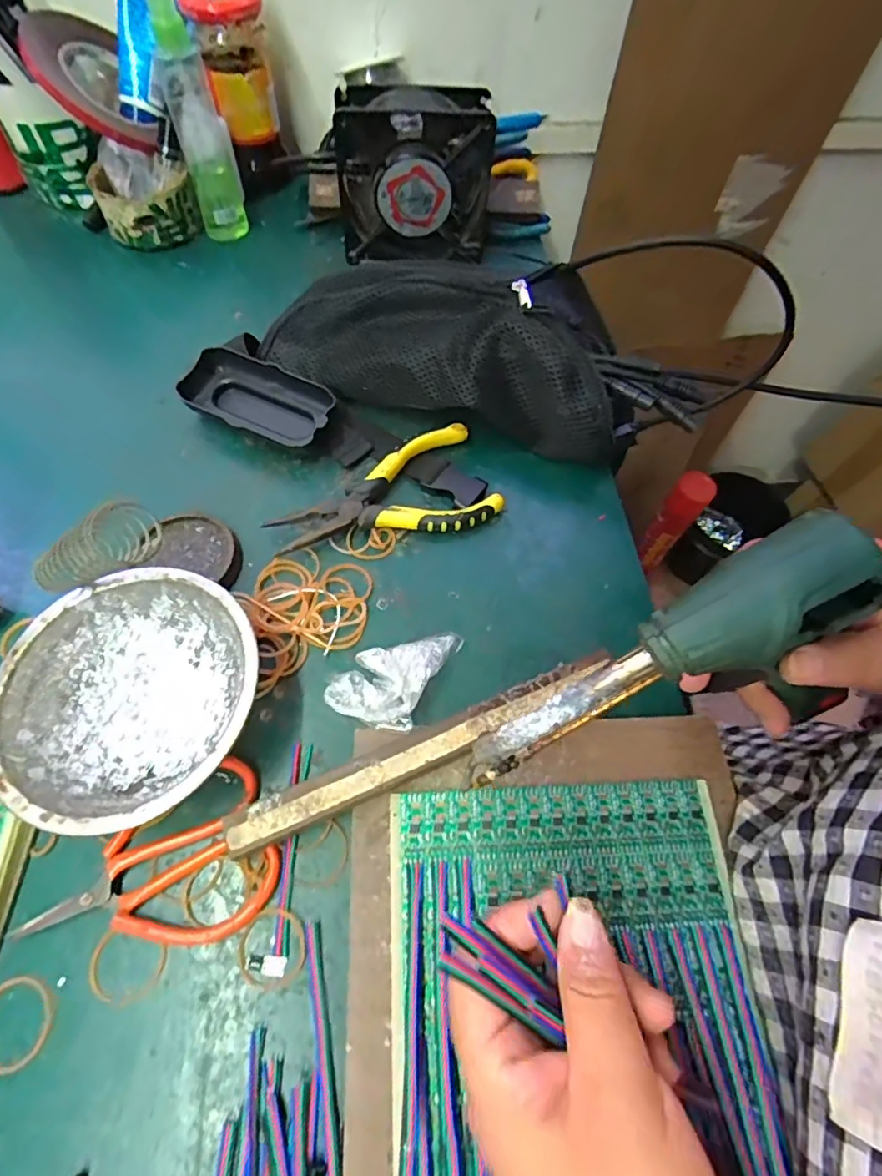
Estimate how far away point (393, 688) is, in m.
0.298
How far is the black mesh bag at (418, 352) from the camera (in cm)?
38.0
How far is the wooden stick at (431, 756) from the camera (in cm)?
27.8
